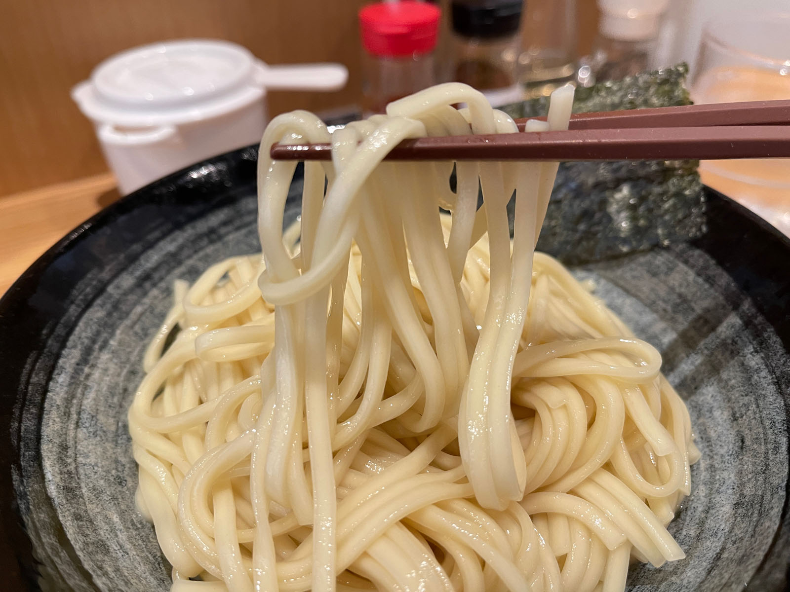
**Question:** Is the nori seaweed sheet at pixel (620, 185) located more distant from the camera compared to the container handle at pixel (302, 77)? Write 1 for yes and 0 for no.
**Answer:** 0

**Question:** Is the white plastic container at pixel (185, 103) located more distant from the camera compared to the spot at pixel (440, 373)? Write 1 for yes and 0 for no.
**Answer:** 1

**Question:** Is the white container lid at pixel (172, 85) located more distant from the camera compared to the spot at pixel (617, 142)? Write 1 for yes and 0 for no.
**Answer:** 1

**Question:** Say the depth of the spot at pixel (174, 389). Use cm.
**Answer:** ~24.1 centimetres

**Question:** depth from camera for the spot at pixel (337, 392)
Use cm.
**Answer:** ~20.8 centimetres

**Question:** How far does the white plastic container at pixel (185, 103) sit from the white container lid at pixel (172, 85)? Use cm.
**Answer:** ~1.3 centimetres

